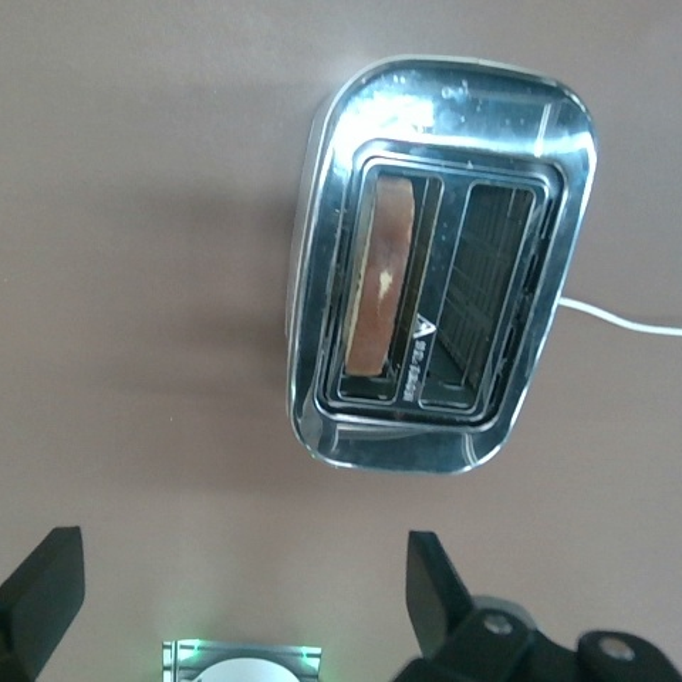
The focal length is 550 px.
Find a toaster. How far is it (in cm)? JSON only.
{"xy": [453, 85], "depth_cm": 28.3}
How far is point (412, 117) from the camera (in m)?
0.287
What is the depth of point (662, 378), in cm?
54.5
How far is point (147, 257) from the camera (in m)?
0.495
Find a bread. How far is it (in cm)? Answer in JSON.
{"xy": [382, 279], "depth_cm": 26.9}
